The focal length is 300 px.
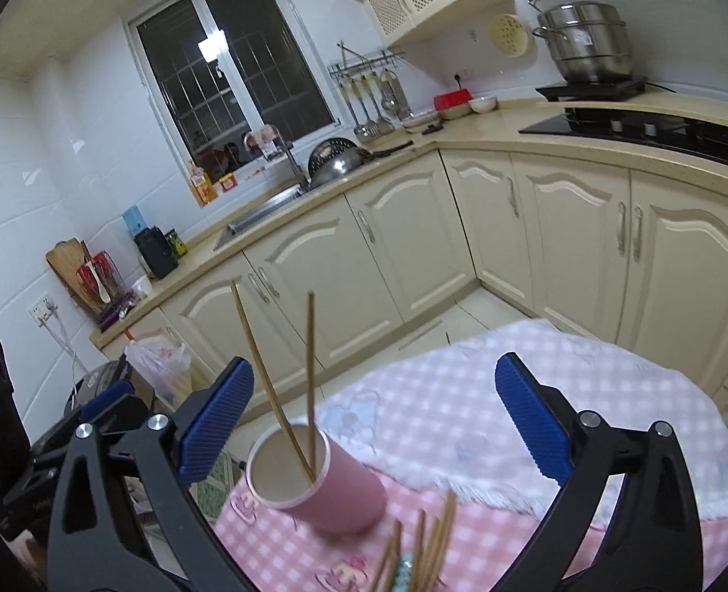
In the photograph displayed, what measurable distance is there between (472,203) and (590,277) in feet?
1.861

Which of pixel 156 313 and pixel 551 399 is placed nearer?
pixel 551 399

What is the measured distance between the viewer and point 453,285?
141.6cm

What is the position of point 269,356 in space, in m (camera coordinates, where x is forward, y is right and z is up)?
(1.258, -0.408, -0.264)

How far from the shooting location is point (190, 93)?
3.872 feet

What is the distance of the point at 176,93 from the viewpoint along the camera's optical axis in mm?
1147

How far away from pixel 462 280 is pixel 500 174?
0.653 m

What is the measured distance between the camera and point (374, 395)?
1.188 ft

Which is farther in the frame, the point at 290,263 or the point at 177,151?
the point at 177,151

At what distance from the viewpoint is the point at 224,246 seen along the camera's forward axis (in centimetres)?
103.7

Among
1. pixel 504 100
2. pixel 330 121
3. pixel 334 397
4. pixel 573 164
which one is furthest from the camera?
pixel 330 121

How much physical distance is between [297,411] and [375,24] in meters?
2.094

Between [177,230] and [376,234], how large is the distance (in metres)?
1.085

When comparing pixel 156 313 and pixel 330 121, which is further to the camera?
pixel 330 121

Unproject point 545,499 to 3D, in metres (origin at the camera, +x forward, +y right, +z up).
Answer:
(0.176, 0.146, -0.174)

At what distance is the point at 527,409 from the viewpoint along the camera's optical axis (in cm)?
8.6

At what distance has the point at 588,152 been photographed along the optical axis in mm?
488

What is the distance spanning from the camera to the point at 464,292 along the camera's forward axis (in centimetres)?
146.1

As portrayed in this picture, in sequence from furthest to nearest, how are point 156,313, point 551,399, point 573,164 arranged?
point 156,313
point 573,164
point 551,399

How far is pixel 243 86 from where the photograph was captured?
1271 millimetres

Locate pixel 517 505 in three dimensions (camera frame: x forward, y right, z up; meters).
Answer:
(0.185, 0.124, -0.179)

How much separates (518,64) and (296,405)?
1.924 meters

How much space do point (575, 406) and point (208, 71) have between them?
1931 mm
